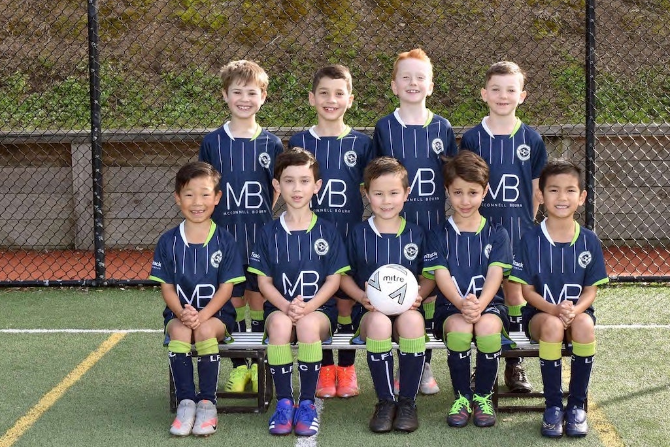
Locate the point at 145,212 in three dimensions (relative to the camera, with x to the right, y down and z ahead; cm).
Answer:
(-190, -12, 863)

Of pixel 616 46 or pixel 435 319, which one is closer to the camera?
pixel 435 319

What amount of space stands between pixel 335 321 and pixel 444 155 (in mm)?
1015

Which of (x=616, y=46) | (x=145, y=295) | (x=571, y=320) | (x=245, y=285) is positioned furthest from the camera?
(x=616, y=46)

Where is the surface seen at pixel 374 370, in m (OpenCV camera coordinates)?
(0.18, 0.66, 3.84)

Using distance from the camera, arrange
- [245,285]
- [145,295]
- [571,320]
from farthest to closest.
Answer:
[145,295]
[245,285]
[571,320]

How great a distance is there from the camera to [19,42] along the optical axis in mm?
11232

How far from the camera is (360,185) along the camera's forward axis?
14.5ft

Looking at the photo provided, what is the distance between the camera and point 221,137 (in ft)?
14.5

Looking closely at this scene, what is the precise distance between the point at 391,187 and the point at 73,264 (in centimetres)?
522

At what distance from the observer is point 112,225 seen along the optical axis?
8.67m

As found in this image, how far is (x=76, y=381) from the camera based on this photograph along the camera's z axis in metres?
4.54

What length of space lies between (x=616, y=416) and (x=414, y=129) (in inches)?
66.5

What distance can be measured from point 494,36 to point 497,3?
2.52 ft

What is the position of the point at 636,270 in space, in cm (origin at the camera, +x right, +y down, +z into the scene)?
(278, 43, 771)

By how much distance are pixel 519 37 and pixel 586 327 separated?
316 inches

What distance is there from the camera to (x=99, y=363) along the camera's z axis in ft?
16.0

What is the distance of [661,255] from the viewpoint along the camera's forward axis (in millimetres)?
8344

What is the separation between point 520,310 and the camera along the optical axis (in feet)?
13.6

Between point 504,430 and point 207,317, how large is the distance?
1.43 m

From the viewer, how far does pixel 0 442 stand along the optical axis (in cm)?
370

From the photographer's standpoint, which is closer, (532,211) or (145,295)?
(532,211)

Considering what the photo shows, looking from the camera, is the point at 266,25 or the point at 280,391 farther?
the point at 266,25
